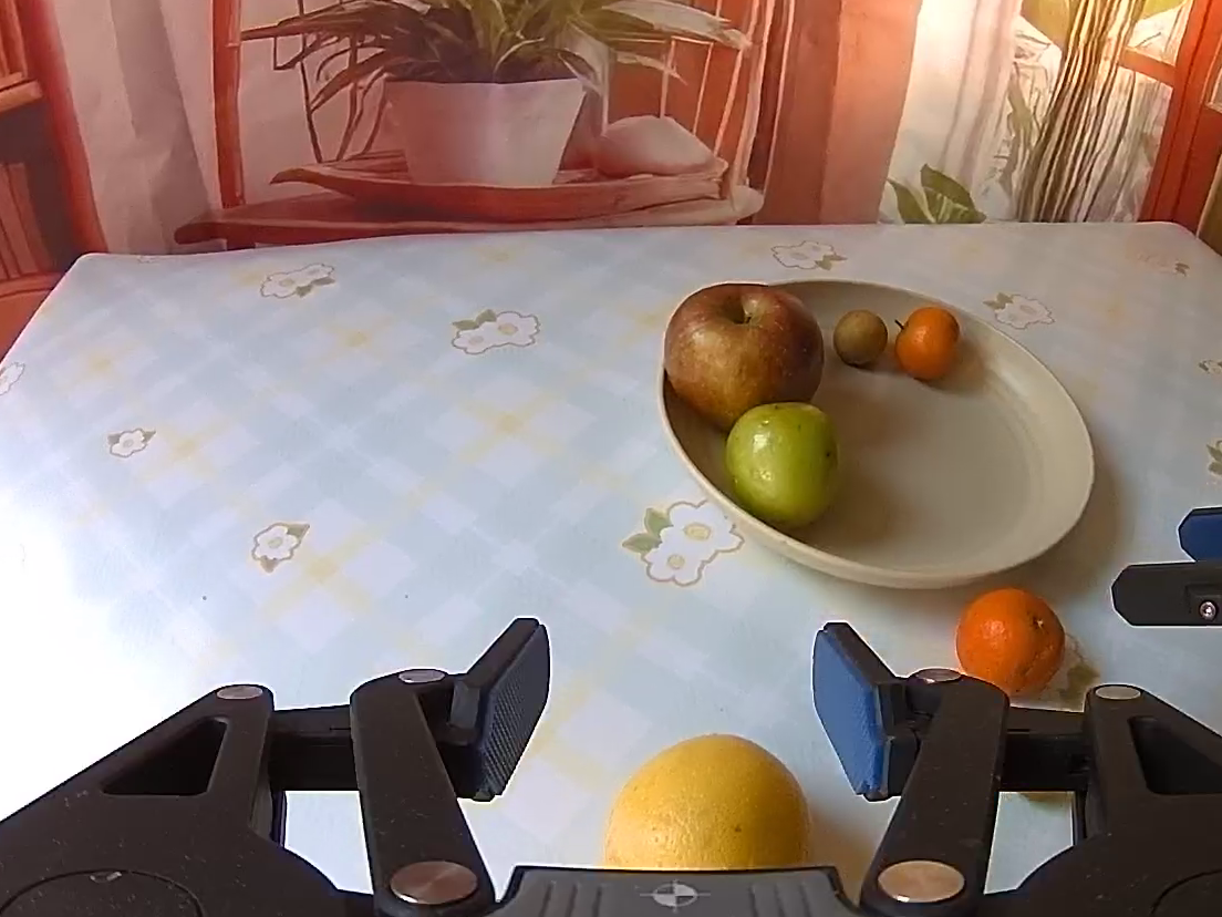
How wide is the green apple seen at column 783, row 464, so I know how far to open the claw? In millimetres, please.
42 mm
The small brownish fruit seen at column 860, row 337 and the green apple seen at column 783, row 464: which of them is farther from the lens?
the small brownish fruit
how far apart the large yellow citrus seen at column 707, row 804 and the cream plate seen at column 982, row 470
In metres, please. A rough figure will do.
0.23 m
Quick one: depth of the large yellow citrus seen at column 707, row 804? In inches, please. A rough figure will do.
7 in
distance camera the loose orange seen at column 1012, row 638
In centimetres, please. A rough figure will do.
26 cm
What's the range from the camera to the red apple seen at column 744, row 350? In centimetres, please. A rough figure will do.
32 cm
